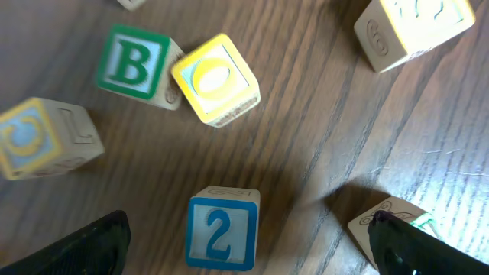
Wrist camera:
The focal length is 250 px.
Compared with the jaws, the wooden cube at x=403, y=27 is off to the right.
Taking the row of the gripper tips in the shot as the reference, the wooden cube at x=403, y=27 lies above it.
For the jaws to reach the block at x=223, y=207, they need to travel 0.9 centimetres left, 0.0 centimetres up and 1.0 centimetres forward.
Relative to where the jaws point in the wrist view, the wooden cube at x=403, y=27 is 6.9 centimetres up.
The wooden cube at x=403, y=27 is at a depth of 10.1 centimetres.
